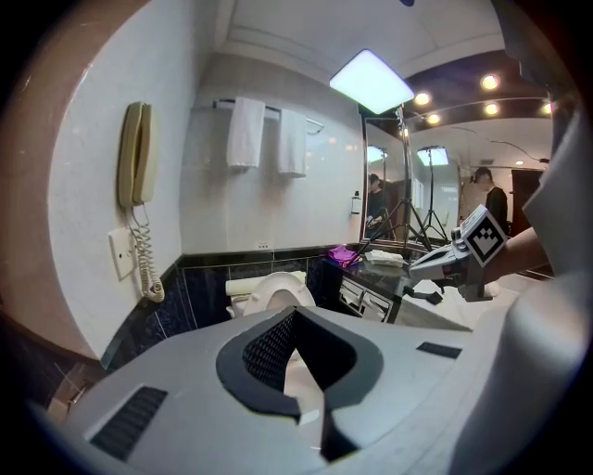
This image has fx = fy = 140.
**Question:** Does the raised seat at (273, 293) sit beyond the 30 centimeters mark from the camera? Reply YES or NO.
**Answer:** YES

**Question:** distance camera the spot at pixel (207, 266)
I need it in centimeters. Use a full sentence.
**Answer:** In this image, the depth of the spot at pixel (207, 266) is roughly 61.8 centimeters.

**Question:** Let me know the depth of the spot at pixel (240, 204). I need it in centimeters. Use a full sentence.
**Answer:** Looking through the camera, the spot at pixel (240, 204) is about 64.7 centimeters away.

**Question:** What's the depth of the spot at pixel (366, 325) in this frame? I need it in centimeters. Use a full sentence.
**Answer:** The distance between the lens and the spot at pixel (366, 325) is 7.0 centimeters.

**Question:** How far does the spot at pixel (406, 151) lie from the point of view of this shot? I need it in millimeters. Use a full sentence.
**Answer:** Relative to the camera, the spot at pixel (406, 151) sits at a depth of 787 millimeters.

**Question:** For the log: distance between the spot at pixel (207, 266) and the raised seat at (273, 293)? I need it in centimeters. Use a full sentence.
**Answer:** distance from the spot at pixel (207, 266) to the raised seat at (273, 293) is roughly 36.0 centimeters

